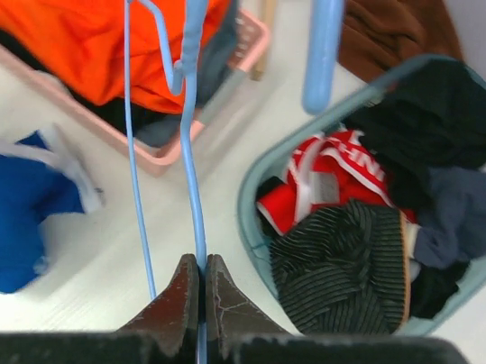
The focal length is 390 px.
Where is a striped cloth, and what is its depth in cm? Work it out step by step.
Pixel: (337, 259)
Endpoints: (272, 273), (406, 264)
Apparent span = √((406 - 272)² + (273 - 264)²) = 134 px
Physical span ≈ 12.2 cm
Distance from the camera = focal length · physical span / apparent span = 390 · 12.2 / 134 = 35.5 cm
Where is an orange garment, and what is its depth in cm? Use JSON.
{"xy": [69, 31], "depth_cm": 38.7}
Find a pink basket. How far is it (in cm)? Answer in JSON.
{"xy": [252, 26], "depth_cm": 44.4}
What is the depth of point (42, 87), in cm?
40.9
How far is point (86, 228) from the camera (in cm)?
44.6
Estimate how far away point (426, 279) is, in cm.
38.2
